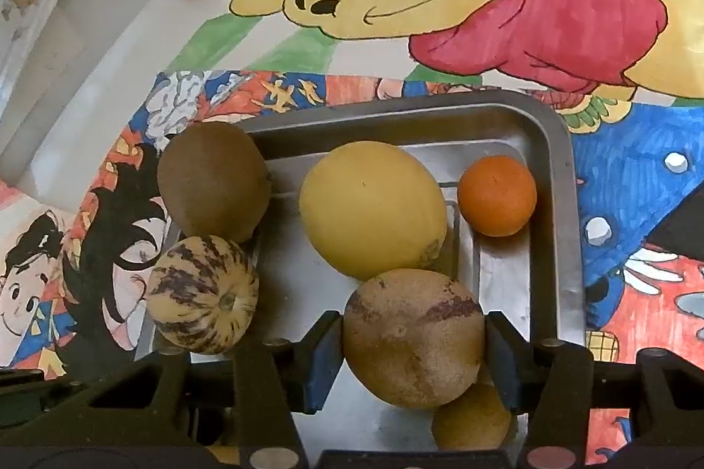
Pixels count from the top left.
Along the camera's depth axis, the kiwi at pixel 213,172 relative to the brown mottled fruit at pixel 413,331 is farther.
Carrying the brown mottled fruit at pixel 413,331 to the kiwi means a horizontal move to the left in the frame.
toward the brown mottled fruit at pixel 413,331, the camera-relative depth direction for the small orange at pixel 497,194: closer
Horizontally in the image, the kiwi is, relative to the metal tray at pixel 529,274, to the left.
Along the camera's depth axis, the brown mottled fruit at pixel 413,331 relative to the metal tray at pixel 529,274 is closer.
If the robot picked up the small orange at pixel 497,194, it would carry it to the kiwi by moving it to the left in the frame.
